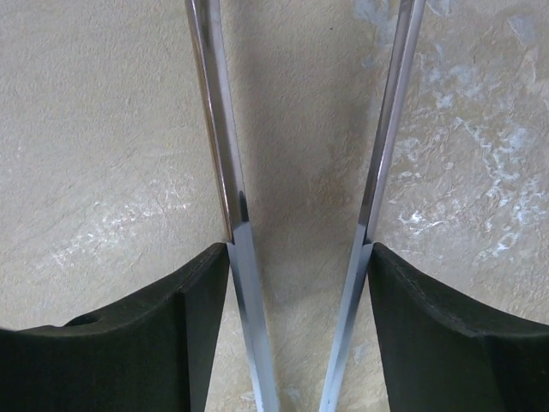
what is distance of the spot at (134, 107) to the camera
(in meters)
0.141
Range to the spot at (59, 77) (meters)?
0.139
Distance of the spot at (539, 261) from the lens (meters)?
0.148
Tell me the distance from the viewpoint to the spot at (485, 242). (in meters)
0.148
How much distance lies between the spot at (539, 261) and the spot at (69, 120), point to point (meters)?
0.196
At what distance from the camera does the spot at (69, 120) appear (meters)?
0.143
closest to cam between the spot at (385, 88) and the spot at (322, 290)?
spot at (385, 88)
